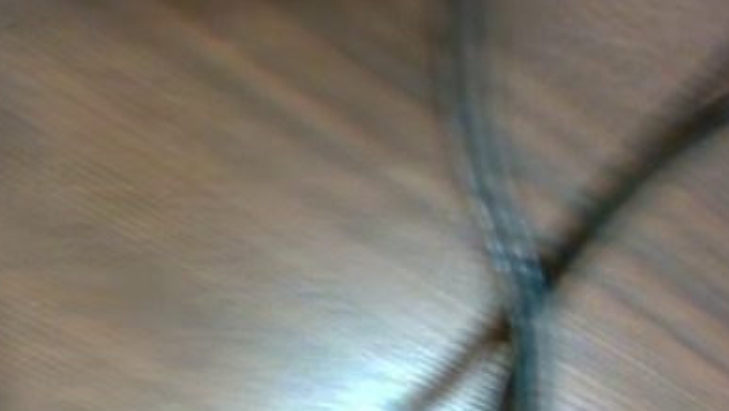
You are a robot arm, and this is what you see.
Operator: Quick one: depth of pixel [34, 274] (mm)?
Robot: 128 mm.
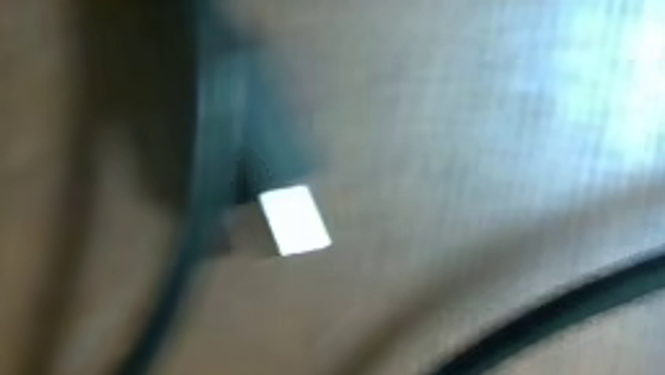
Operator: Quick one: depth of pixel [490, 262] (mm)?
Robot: 149 mm.
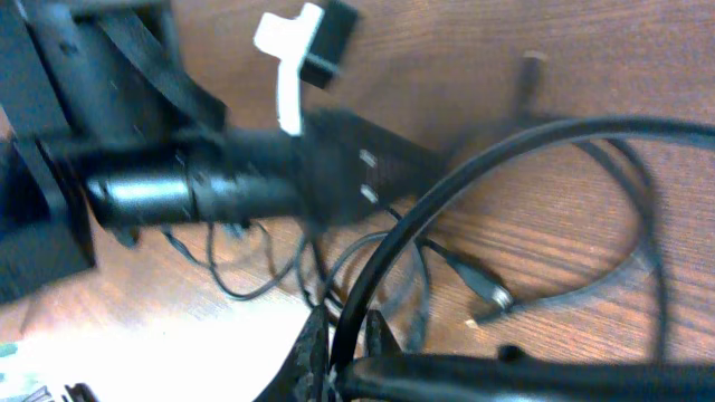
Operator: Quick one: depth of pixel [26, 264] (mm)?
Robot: 159 mm.
